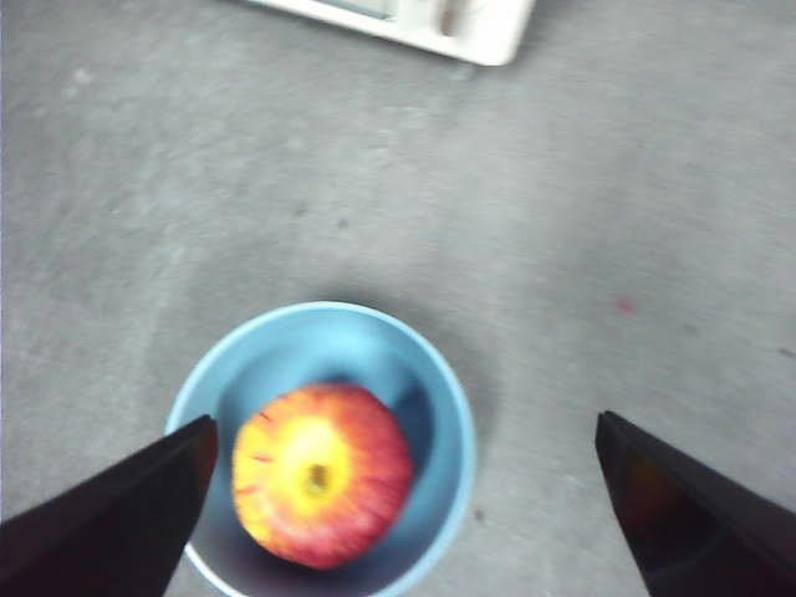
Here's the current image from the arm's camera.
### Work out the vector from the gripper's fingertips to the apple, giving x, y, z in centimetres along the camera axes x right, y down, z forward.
(-3.4, 3.2, 9.0)

